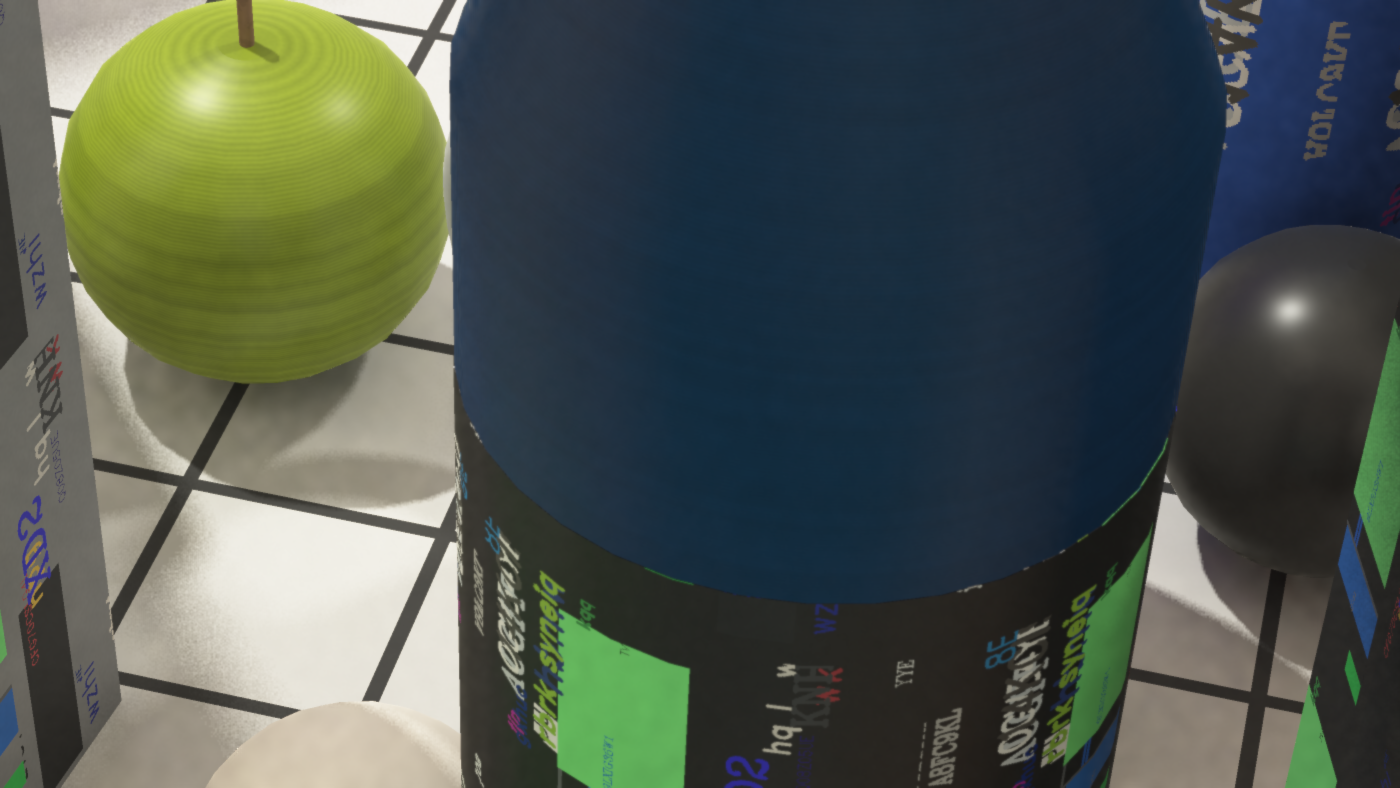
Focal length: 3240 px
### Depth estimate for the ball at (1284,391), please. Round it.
Approximately 0.50m

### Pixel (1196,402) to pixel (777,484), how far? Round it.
Approximately 0.22m

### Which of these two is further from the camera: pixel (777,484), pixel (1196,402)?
Pixel (1196,402)

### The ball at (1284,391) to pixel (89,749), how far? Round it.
Approximately 0.19m

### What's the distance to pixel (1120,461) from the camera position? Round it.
Approximately 0.32m

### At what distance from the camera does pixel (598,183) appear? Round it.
Approximately 0.29m

